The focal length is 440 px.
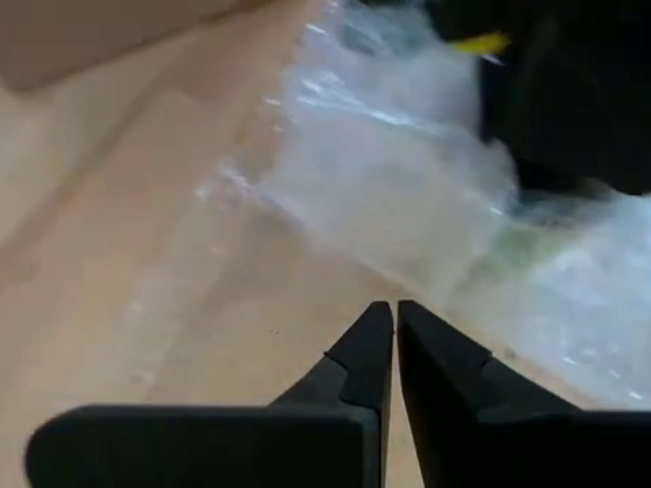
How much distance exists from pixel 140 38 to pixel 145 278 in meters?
0.176

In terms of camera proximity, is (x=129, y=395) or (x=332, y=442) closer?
(x=332, y=442)

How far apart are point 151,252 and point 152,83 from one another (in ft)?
0.397

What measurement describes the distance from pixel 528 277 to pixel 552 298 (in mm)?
20

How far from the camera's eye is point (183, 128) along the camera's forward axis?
283 mm

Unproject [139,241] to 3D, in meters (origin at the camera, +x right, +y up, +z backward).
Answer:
(-0.104, 0.001, -0.250)

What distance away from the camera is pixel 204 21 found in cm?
32.2

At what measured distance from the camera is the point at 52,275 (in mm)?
235

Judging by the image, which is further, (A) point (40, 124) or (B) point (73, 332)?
(A) point (40, 124)

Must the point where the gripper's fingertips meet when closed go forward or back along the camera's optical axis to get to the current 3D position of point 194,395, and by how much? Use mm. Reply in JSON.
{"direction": "forward", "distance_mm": 113}

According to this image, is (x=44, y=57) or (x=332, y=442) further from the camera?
(x=44, y=57)

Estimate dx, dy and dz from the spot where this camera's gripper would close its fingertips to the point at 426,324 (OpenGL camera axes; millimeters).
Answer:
(7, 4, 19)

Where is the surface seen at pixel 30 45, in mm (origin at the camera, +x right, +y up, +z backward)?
(-176, 119, -268)

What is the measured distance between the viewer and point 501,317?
0.264 m

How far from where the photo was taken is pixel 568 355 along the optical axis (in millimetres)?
261

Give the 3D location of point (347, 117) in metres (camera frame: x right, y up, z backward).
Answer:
(0.016, 0.088, -0.307)

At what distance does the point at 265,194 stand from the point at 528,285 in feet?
0.580

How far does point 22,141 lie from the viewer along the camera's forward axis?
26.3cm

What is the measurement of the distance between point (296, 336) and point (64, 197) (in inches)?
6.05

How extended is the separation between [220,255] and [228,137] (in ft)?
0.268

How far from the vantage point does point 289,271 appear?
10.06 inches

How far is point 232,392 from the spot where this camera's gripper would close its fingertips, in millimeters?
143

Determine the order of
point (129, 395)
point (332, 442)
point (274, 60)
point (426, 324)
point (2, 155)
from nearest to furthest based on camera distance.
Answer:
1. point (332, 442)
2. point (426, 324)
3. point (129, 395)
4. point (2, 155)
5. point (274, 60)

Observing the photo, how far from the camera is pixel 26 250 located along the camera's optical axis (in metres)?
0.239

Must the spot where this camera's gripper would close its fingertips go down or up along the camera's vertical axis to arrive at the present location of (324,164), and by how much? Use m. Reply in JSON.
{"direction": "up", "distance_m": 0.072}

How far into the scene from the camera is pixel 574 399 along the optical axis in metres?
0.250

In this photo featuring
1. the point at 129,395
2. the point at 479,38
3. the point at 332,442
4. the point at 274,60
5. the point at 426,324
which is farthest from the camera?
the point at 274,60
